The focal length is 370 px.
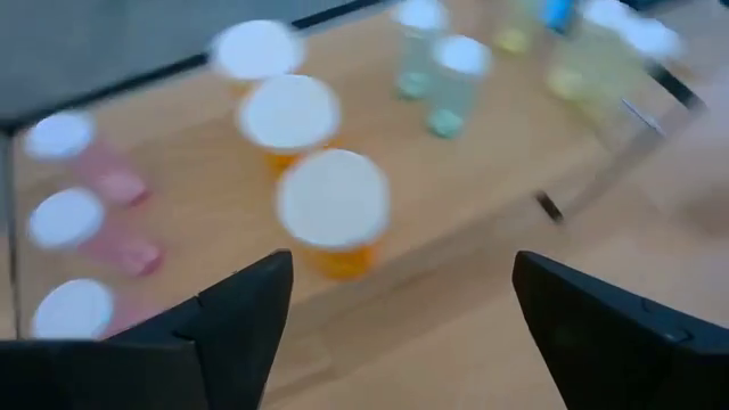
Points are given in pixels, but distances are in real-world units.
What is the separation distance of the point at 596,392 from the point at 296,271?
0.166 metres

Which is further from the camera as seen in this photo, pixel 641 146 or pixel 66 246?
pixel 641 146

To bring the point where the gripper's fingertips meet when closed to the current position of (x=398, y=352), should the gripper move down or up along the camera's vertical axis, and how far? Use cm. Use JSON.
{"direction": "down", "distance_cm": 11.0}

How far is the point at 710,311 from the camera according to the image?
0.341m

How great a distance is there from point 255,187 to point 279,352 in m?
0.173

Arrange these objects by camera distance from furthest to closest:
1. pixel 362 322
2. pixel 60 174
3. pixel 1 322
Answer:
pixel 362 322, pixel 60 174, pixel 1 322

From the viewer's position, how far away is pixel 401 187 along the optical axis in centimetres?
23.6

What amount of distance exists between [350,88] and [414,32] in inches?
2.76

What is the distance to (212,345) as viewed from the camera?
0.208 feet

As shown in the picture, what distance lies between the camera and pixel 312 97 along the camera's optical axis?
185 mm

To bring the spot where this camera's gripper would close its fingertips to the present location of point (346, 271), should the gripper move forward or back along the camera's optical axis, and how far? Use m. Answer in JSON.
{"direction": "forward", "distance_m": 0.092}

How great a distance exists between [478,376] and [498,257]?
0.113 metres

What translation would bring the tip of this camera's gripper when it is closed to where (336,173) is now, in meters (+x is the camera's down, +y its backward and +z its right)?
(-0.035, -0.056, -0.024)

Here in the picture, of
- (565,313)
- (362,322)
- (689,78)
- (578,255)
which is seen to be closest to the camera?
(565,313)

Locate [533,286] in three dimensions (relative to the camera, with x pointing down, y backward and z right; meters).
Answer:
(0.019, -0.092, 0.042)

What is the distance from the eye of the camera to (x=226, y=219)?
9.02 inches

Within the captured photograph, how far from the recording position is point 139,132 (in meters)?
0.258

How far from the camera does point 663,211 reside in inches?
15.25

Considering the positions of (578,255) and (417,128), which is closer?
(417,128)

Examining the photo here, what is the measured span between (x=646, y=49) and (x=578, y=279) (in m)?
0.187

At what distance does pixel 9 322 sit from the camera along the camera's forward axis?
0.206 metres

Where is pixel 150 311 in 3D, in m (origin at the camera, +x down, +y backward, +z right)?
(0.058, -0.205, -0.122)

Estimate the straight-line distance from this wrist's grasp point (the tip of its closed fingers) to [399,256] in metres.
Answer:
0.108

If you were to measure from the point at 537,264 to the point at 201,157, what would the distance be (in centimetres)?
22.6

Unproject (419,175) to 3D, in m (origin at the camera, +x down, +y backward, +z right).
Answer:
(-0.021, -0.239, 0.034)

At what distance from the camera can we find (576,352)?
0.250 feet

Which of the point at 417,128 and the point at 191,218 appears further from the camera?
the point at 417,128
